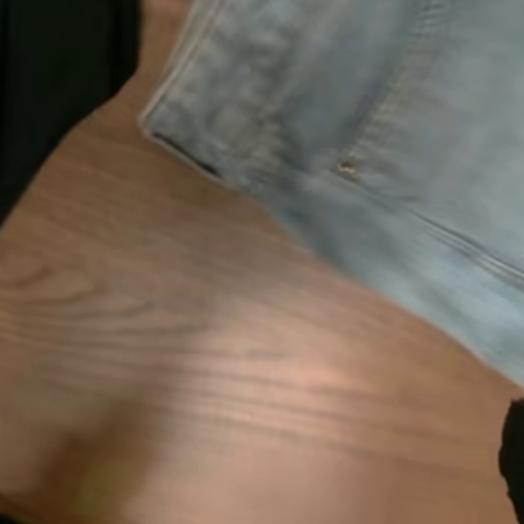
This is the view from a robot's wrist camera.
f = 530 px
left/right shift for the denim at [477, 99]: Right by 10.5 centimeters.
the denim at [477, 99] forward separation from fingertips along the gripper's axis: 17.8 centimeters.
